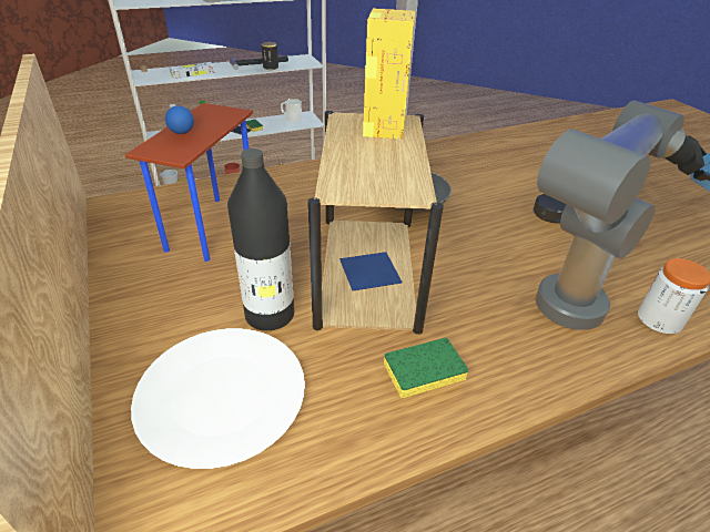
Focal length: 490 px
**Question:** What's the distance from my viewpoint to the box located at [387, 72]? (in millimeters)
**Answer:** 798 mm.

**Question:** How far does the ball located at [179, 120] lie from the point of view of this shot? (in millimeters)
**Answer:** 893 mm.

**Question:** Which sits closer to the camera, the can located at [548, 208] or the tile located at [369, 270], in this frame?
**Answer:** The tile.

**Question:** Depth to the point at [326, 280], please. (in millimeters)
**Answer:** 947 mm.

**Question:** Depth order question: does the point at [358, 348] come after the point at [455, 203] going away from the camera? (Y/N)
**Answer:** N.

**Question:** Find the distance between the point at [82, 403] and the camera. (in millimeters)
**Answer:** 678 mm.

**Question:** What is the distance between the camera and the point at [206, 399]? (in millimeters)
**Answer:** 732 mm.

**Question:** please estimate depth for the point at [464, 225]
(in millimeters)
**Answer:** 1120 mm.

